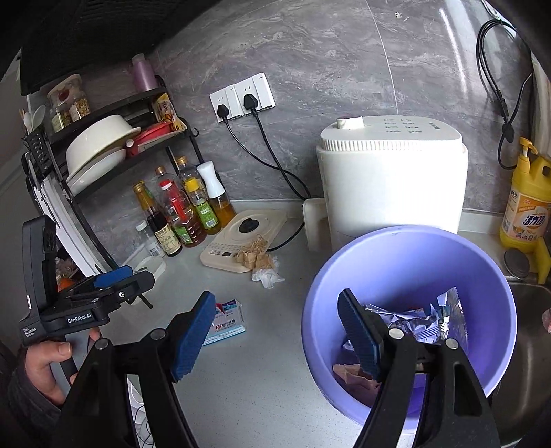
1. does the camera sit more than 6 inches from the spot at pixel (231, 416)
Yes.
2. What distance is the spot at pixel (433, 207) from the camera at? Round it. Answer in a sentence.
The camera is 7 inches from the spot at pixel (433, 207).
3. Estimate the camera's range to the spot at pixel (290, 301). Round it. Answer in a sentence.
I'd estimate 14 inches.
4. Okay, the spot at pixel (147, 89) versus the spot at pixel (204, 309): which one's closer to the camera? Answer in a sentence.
The spot at pixel (204, 309) is nearer.
